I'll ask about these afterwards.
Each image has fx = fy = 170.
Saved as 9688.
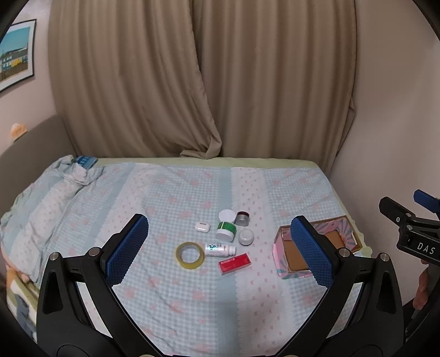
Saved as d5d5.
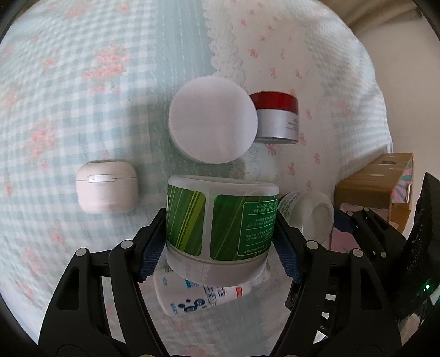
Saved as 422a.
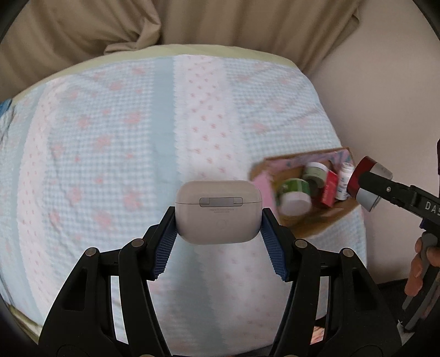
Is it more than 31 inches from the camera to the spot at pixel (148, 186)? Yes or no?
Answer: No
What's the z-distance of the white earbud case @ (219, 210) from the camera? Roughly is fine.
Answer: 4 inches
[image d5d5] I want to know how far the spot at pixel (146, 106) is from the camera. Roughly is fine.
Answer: 5 inches
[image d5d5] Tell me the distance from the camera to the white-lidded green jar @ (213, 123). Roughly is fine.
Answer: 5 inches
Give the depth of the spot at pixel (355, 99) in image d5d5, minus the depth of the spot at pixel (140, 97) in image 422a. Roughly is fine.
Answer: -7 inches
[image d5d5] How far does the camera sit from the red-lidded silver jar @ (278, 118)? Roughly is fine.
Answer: 6 inches
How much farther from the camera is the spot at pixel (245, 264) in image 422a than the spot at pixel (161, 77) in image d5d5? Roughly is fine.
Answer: 7 inches
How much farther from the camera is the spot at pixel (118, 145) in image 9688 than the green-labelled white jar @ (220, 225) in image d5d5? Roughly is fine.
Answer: 38 inches
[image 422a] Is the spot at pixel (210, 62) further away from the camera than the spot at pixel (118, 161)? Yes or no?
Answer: Yes
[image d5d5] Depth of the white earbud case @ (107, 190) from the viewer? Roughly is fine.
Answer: 4 inches
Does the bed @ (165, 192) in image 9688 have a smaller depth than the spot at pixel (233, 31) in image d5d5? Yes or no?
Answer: No
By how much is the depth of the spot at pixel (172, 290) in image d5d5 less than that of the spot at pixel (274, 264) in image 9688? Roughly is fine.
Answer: 16 inches
